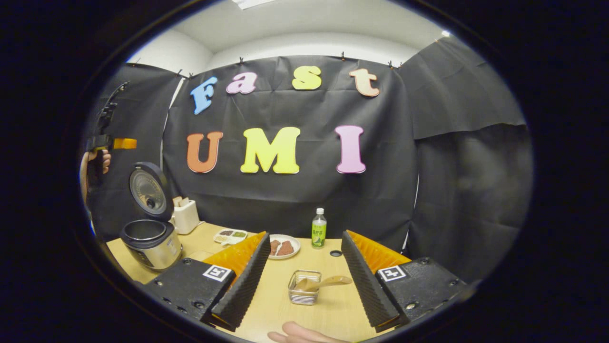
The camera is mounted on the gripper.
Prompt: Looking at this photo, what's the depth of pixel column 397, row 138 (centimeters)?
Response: The camera is 78.1 cm from pixel column 397, row 138.

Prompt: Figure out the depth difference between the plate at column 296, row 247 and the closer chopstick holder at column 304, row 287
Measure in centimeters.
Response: I'd say 32.9 cm.

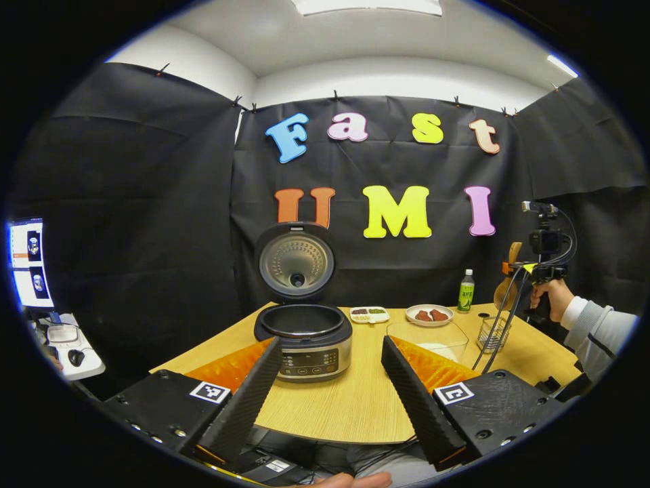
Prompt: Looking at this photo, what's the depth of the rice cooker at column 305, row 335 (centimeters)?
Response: The camera is 40.8 cm from the rice cooker at column 305, row 335.

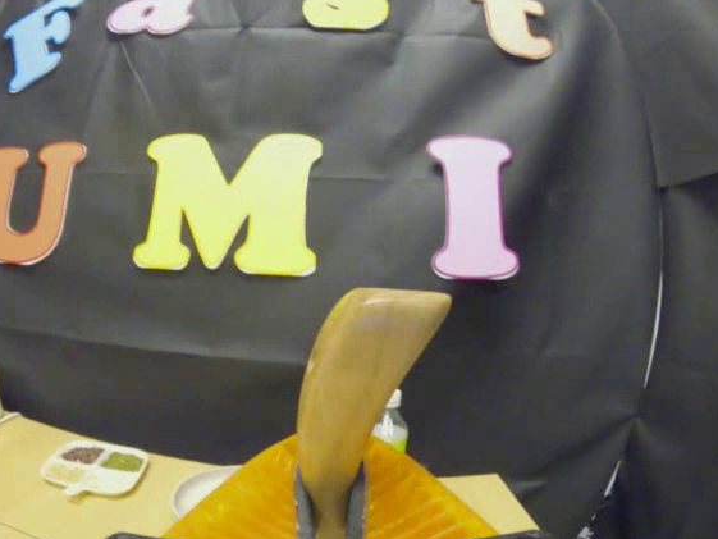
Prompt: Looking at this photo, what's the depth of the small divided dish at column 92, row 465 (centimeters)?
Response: The camera is 47.8 cm from the small divided dish at column 92, row 465.

